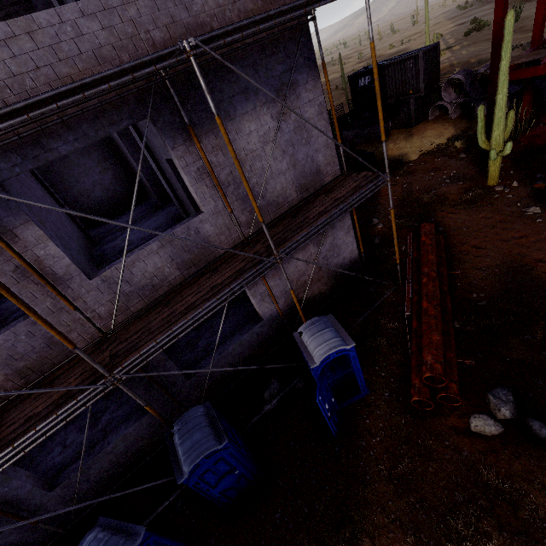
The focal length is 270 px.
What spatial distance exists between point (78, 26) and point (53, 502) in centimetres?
1047

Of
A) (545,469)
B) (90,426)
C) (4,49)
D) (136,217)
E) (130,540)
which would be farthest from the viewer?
(136,217)

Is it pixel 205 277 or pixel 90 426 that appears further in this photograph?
pixel 90 426

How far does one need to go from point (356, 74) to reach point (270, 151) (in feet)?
68.8

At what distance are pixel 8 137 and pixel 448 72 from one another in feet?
196

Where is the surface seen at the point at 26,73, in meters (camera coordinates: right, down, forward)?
(-3.97, -3.22, 4.41)

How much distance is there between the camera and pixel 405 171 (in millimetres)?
16859

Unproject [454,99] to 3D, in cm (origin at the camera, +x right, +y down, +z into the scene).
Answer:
(1304, -1249, 1964)

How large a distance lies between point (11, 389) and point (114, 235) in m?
7.89

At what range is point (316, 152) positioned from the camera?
26.3ft

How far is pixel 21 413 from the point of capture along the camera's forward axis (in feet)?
16.6

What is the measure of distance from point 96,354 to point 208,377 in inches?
133

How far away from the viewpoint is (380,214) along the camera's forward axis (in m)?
14.2

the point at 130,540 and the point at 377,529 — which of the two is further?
the point at 377,529

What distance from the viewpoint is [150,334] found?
18.3 ft

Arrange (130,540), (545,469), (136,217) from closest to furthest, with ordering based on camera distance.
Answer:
(130,540)
(545,469)
(136,217)

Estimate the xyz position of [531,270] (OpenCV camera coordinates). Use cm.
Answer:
(814, -7, 861)

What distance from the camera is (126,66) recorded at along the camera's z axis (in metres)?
3.72

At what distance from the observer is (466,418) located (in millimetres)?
6270

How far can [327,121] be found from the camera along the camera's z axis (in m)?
7.88

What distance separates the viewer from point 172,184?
959cm

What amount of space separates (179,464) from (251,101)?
8.12m

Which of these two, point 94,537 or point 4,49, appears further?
point 94,537
